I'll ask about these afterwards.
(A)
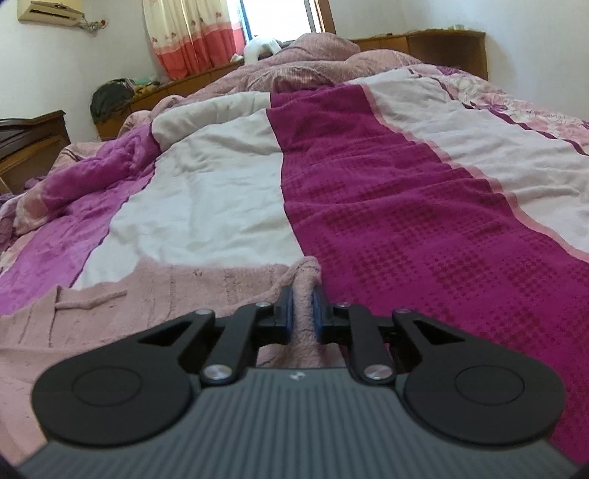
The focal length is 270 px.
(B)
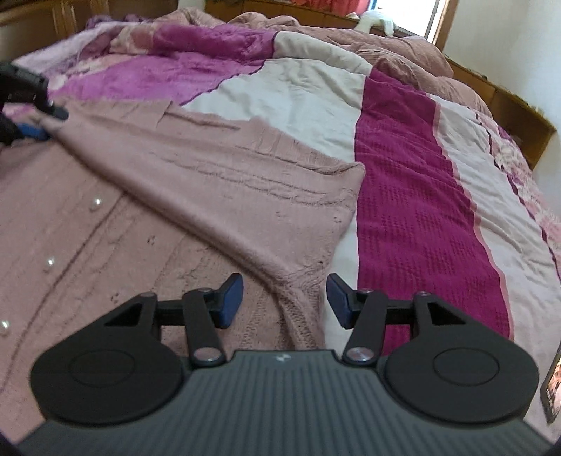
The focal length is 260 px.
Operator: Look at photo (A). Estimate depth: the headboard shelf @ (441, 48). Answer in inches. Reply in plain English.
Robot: That's 60.3 inches.
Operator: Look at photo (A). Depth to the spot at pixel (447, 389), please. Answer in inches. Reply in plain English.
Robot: It's about 1.8 inches away.
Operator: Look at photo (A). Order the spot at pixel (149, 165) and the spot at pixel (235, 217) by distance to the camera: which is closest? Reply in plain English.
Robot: The spot at pixel (235, 217) is closer to the camera.
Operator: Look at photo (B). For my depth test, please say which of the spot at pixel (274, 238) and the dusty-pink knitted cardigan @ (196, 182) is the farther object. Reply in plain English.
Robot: The dusty-pink knitted cardigan @ (196, 182) lies farther out.
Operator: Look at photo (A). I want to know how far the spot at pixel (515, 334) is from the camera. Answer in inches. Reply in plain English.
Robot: 3.9 inches or so.
